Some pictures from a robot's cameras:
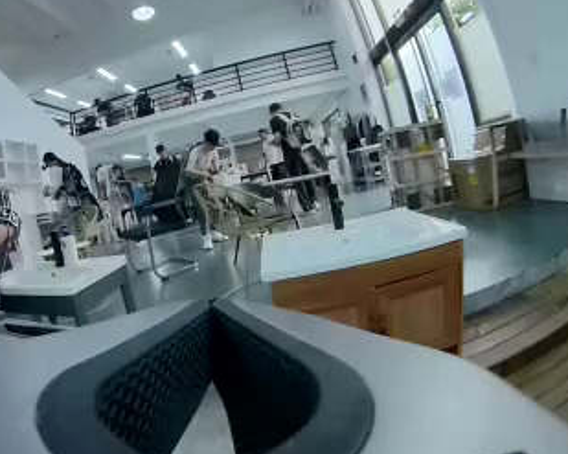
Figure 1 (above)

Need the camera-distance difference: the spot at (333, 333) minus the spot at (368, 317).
-74.4 cm
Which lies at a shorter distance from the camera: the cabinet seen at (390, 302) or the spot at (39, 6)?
the cabinet seen at (390, 302)
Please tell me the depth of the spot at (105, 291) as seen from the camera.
95.1 cm
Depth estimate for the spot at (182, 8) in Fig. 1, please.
456.3 cm
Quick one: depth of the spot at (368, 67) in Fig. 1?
504.6 cm
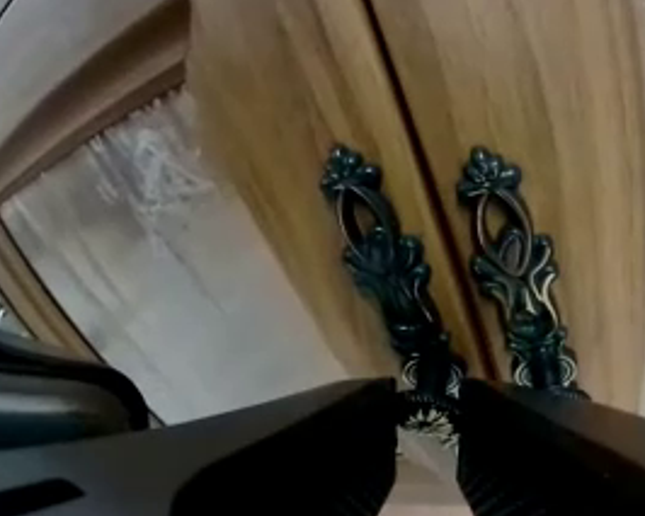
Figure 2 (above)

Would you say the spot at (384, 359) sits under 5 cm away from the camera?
no
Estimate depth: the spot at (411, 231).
9.2 cm
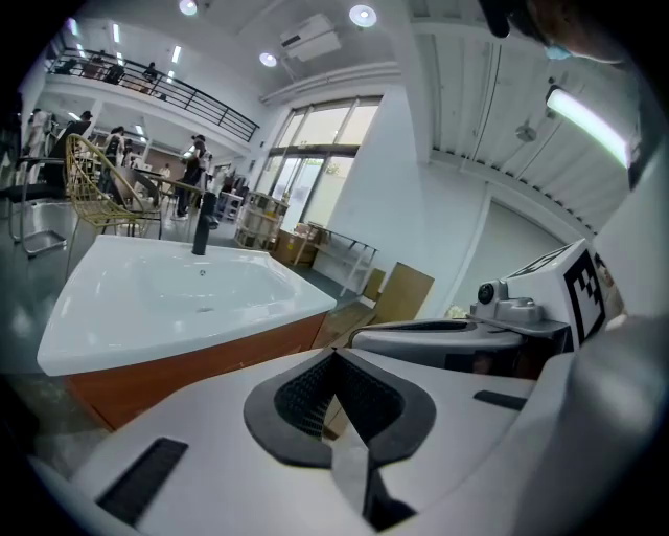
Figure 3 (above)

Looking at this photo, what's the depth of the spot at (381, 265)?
238.8 cm
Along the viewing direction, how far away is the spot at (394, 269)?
229.4 cm
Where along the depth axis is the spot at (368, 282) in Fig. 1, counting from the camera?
80.5 cm
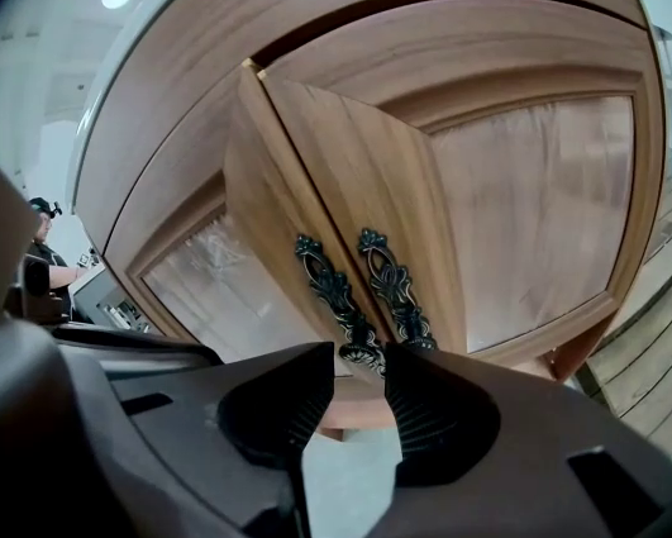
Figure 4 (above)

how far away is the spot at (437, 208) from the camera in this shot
7.2 cm
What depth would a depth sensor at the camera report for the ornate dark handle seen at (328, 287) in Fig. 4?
10.6 cm
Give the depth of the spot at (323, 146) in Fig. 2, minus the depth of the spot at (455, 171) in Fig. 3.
-172.9 cm
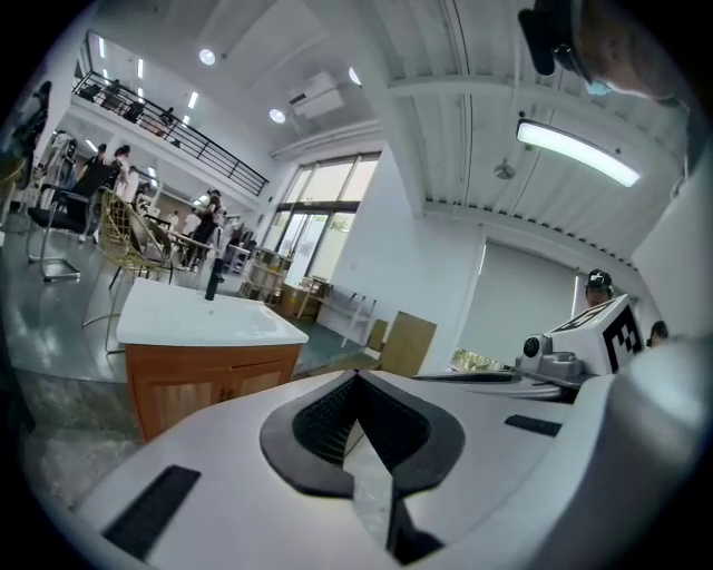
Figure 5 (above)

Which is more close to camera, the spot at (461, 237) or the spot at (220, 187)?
the spot at (461, 237)
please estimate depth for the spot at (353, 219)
318.4 cm
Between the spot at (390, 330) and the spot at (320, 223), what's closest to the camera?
the spot at (390, 330)
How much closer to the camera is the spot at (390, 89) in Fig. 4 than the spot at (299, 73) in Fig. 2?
3.6 cm
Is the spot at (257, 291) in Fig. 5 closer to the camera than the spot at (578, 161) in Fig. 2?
no
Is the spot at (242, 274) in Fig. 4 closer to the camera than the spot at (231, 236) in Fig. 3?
yes
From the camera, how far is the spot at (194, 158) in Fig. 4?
7.3 cm
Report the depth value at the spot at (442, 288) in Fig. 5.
229.5 cm
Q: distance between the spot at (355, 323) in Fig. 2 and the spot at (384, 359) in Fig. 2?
1.8 cm
